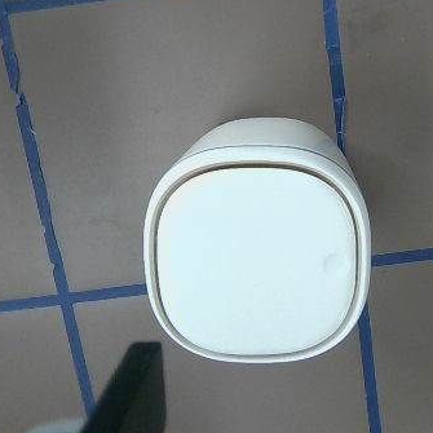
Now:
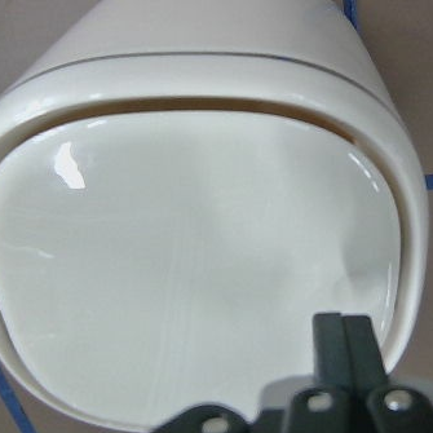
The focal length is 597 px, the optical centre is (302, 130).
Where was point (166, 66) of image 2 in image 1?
[250, 150]
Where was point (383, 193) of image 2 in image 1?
[344, 212]
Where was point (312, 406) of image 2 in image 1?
on the gripper
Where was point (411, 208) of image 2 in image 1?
[358, 221]
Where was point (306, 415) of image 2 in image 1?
on the gripper
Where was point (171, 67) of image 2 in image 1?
[253, 151]
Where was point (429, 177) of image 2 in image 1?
[396, 254]
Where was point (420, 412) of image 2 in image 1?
on the gripper
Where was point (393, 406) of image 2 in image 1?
on the gripper
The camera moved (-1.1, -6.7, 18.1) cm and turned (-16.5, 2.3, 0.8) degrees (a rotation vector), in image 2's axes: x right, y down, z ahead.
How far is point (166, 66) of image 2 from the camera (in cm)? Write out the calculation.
In image 1: (250, 150)
Lens distortion: small
Corrected for the turn = (250, 150) rotated by (16.5, -2.3, -0.8) degrees = (223, -25)
Disparity in y = -25 − 66 = -91 px
Pixels from centre = -25 − 130 = -155 px
Depth = (focal length × move down − pixels from centre × move ahead) / disparity = (597 × (-6.7) − (-155) × 18.1) / (-91) = (-3999.9 − (-2805.5)) / (-91) = -1194.4 / (-91) = 13.1 cm
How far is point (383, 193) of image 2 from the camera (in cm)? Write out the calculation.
In image 1: (344, 212)
Lens distortion: small
Corrected for the turn = (344, 212) rotated by (16.5, -2.3, -0.8) degrees = (320, 38)
Disparity in y = 38 − 193 = -155 px
Pixels from centre = 38 − 130 = -92 px
Depth = (focal length × move down − pixels from centre × move ahead) / disparity = (597 × (-6.7) − (-92) × 18.1) / (-155) = (-3999.9 − (-1665.2)) / (-155) = -2334.7 / (-155) = 15.1 cm
